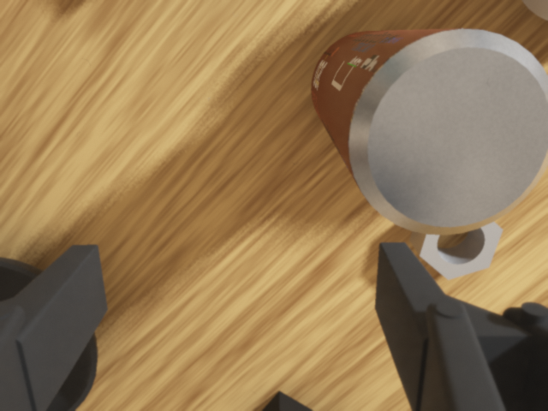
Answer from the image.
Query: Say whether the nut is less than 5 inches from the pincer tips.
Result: no
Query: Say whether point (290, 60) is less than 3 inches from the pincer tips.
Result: no
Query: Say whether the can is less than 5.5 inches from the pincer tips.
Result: yes
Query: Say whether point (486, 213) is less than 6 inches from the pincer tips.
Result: yes
